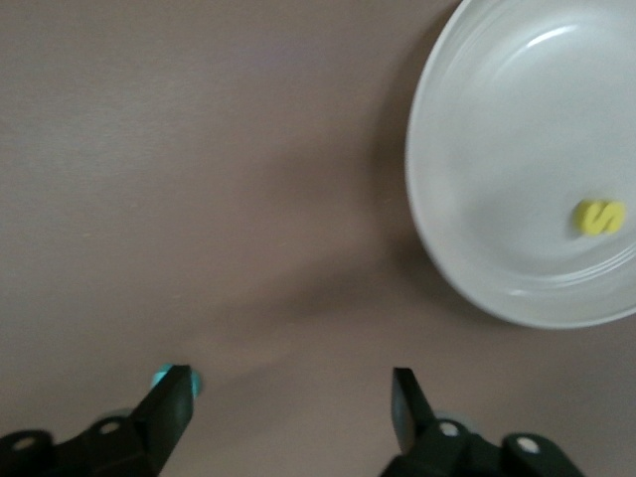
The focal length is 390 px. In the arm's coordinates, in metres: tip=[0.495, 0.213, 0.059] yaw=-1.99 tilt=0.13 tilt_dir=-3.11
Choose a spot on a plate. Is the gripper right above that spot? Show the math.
Plate: pixel (522, 126)
Going straight down, the gripper lands at: (294, 317)
Error right in the picture: about 0.123 m
Error up in the picture: about 0.106 m
Picture right, in the arm's axes = (cos(yaw), sin(yaw)) = (cos(-1.99), sin(-1.99)) = (-0.407, -0.913)
Picture up, in the arm's axes = (-sin(yaw), cos(yaw)) = (0.913, -0.407)
Move = error right * picture right + error up * picture up = 0.123 * (-0.407, -0.913) + 0.106 * (0.913, -0.407) = (0.047, -0.155) m
New position = tip + move = (0.495, 0.213) + (0.047, -0.155) = (0.542, 0.058) m
Distance to move = sqrt(0.047^2 + (-0.155)^2) = 0.162 m
Lined up (within 0.02 m)? 0.162 >= 0.02, so no
